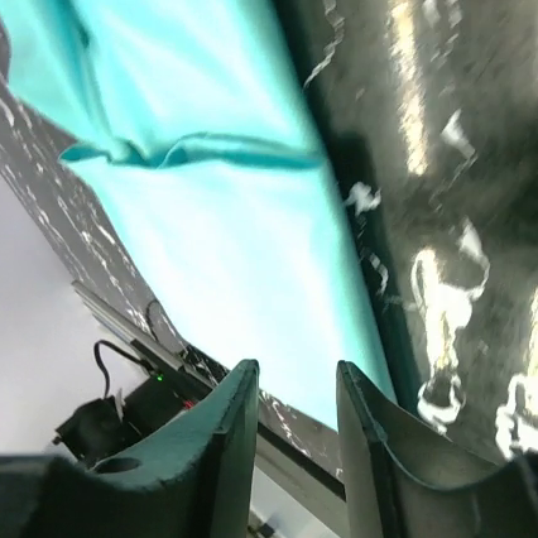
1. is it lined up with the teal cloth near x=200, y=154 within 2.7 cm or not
No
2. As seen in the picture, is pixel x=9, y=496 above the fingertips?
No
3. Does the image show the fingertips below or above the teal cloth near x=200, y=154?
Below
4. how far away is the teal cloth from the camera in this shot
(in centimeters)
21 cm
